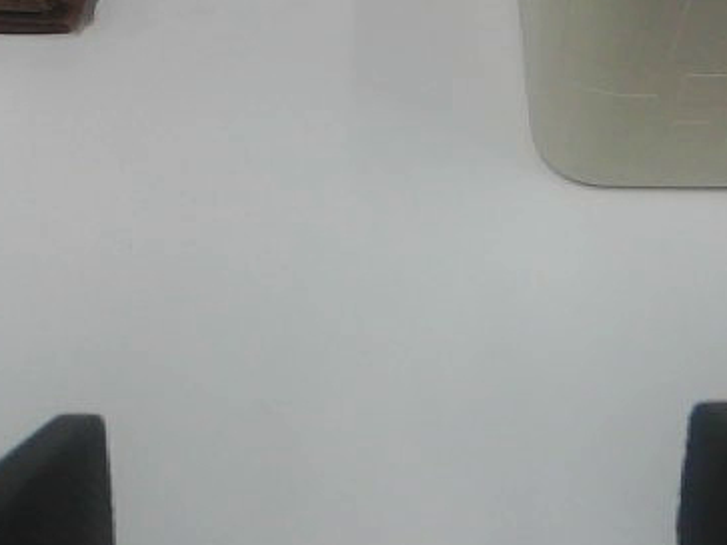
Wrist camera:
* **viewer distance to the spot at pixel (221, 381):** 0.403 meters
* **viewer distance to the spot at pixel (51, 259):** 0.439 meters
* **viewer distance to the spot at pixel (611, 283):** 0.425 meters
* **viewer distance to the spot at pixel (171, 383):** 0.402 meters
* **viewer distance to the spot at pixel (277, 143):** 0.477 meters
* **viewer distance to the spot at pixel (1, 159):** 0.473 meters
